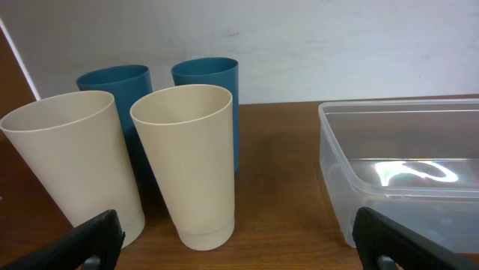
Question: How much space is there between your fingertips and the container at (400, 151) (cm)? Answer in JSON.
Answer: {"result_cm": 37.9}

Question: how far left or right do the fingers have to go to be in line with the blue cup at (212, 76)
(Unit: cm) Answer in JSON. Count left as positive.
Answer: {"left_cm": 3.3}

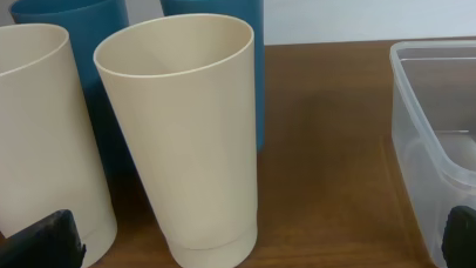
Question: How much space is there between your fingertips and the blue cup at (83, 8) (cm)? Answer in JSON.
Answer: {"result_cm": 25.0}

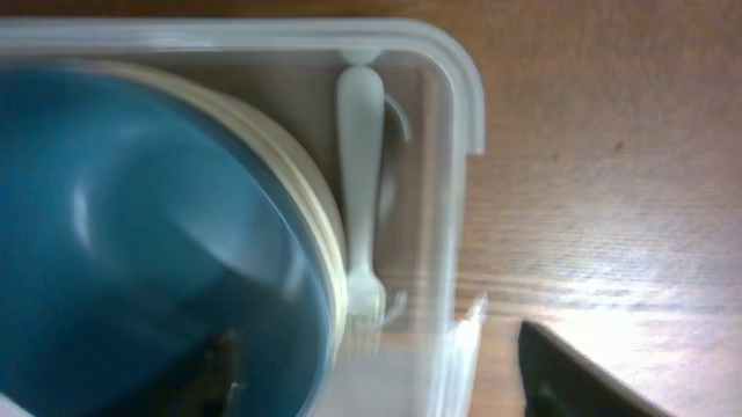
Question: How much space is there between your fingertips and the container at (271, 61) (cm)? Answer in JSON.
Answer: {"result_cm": 14.8}

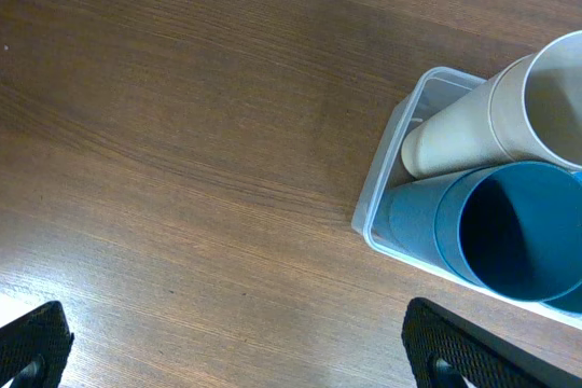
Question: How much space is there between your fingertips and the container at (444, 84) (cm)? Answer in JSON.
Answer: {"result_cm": 33.5}

